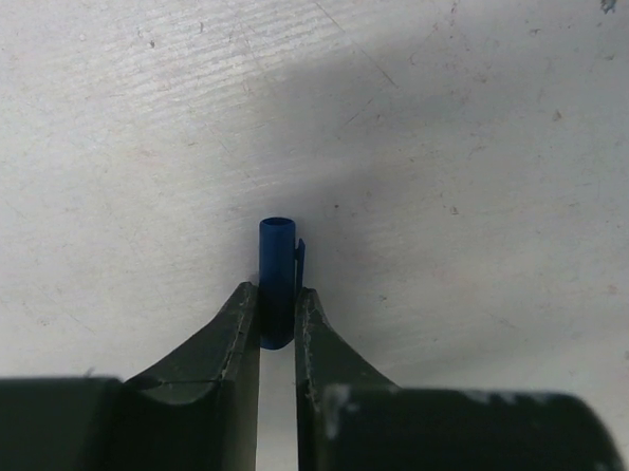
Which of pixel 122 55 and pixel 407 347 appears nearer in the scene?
pixel 122 55

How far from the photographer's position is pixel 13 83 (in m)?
0.13

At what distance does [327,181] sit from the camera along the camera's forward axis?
0.463 ft

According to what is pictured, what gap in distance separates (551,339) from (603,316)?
0.060 ft

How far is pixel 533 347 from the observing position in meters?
0.16

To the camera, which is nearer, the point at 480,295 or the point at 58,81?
the point at 58,81

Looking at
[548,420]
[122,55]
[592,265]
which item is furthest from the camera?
[592,265]

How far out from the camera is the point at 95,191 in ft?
0.46

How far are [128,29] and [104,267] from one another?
0.07 meters

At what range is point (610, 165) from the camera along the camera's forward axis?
14.2 centimetres

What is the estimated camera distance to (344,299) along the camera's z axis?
153mm

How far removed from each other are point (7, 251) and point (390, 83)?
0.13 meters

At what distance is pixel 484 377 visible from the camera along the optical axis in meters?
0.16

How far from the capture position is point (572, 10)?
129mm

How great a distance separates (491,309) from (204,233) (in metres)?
0.10

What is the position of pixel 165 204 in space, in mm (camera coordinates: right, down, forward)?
(-47, -10, 142)

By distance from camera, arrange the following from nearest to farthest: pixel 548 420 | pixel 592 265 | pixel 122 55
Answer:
1. pixel 548 420
2. pixel 122 55
3. pixel 592 265

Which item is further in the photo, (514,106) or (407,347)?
(407,347)

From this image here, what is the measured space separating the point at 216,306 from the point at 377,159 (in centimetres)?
7.2

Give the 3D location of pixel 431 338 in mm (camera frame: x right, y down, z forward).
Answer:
(40, 36, 158)

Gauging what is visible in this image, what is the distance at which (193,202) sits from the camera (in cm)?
14.2

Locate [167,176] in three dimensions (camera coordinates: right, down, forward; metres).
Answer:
(-0.045, -0.018, 0.140)

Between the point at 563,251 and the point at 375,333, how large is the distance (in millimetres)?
66
